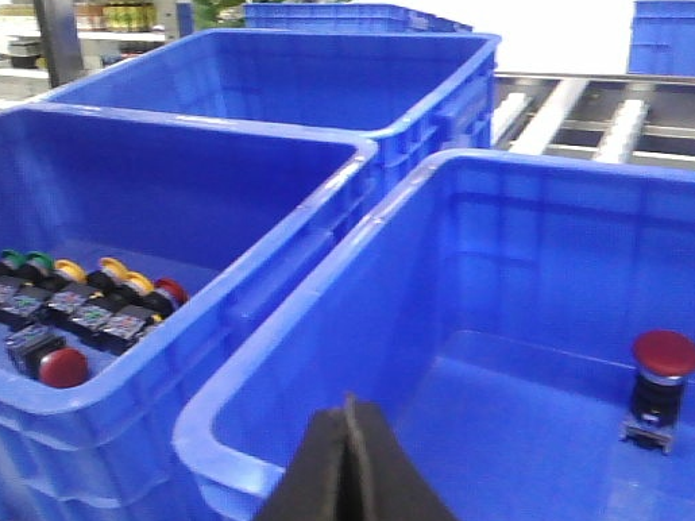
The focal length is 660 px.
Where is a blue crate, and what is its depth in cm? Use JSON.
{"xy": [389, 93], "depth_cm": 84.1}
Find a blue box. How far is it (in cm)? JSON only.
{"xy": [227, 208], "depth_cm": 62.3}
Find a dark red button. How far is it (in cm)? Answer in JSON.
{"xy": [663, 351], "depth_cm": 41.1}
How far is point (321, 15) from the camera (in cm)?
160.2
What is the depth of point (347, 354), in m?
0.390
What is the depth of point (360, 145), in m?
0.517
